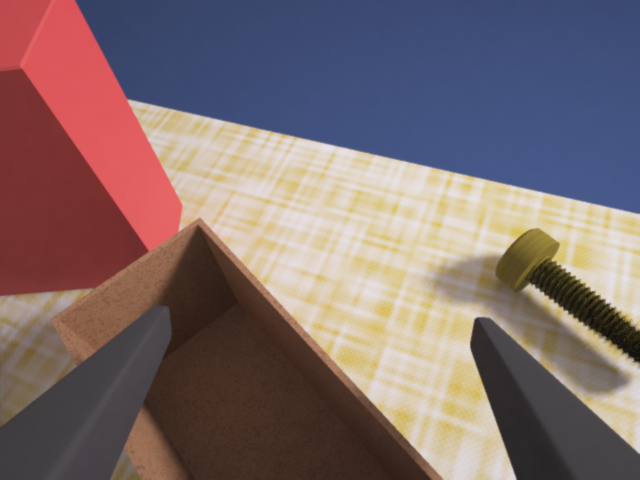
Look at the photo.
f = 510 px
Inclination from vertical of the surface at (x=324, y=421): 90 degrees
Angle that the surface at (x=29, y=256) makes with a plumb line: 0 degrees
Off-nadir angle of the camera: 35 degrees
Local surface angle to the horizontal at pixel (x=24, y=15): 0 degrees
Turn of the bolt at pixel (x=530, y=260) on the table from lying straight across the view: 52 degrees
